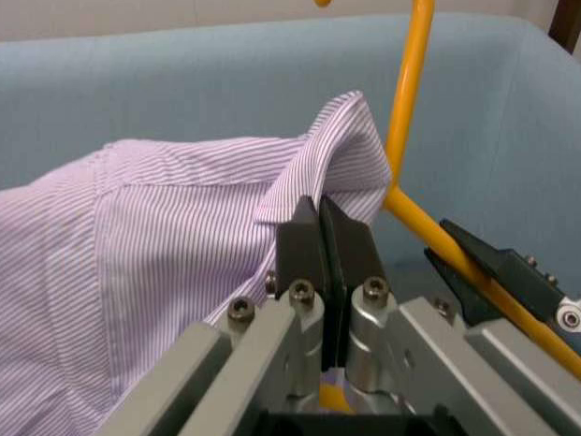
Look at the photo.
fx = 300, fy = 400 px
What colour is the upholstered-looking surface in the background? It is a greyish blue.
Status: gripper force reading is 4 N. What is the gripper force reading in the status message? 4 N
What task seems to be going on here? Putting clothing on a hanger
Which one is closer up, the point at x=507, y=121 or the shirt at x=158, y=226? the shirt at x=158, y=226
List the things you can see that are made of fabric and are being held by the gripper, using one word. Shirt
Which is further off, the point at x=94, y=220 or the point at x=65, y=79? the point at x=65, y=79
